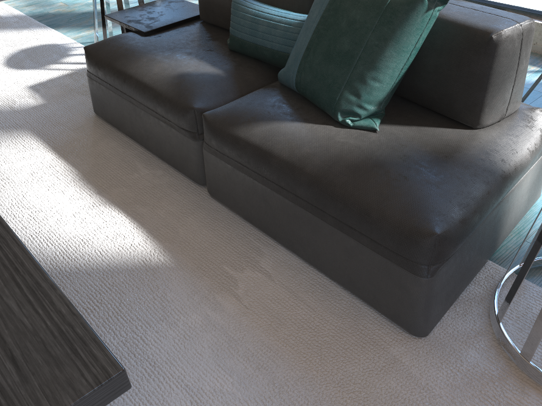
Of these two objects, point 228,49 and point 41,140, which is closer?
point 228,49

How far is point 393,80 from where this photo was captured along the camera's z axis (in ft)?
5.52

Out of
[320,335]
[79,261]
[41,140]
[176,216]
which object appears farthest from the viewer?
[41,140]

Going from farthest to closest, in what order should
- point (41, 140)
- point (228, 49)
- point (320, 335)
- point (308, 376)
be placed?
1. point (41, 140)
2. point (228, 49)
3. point (320, 335)
4. point (308, 376)

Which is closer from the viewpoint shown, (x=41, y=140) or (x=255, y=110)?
(x=255, y=110)

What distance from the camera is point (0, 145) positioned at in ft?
8.52

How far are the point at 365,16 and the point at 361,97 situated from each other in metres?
0.24

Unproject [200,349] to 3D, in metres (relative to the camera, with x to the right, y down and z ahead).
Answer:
(-0.20, 0.41, 1.54)

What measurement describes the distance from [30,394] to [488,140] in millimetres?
1411

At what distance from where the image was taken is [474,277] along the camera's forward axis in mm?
1686

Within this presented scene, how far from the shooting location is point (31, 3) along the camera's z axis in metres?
4.55

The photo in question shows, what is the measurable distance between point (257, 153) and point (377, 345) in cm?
70

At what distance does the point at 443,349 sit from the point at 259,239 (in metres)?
0.72

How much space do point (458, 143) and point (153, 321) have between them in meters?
1.07

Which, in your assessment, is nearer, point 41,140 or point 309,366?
point 309,366

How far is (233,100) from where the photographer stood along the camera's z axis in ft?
6.87

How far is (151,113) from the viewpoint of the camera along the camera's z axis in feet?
7.38

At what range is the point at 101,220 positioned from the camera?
2053 millimetres

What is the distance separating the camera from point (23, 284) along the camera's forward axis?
1360mm

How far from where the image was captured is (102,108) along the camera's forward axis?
8.71 feet

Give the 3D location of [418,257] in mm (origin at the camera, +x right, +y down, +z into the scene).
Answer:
(381, 140, 1394)

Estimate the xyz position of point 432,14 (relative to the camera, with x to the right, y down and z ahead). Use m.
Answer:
(0.48, -0.56, 1.60)

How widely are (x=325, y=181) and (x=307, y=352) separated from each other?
0.49 m
